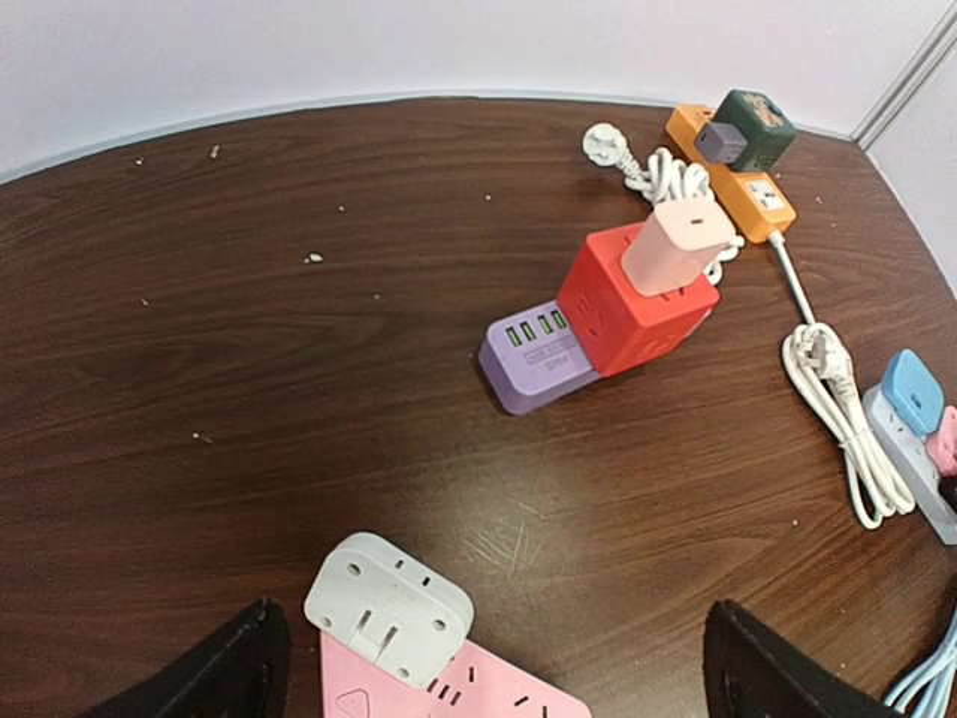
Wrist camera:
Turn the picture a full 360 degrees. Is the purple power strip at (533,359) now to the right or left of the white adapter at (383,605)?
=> right
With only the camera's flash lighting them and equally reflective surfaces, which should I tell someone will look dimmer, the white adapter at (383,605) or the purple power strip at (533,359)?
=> the purple power strip
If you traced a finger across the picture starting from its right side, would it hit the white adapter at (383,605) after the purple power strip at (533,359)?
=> yes
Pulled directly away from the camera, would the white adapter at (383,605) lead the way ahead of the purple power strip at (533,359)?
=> no
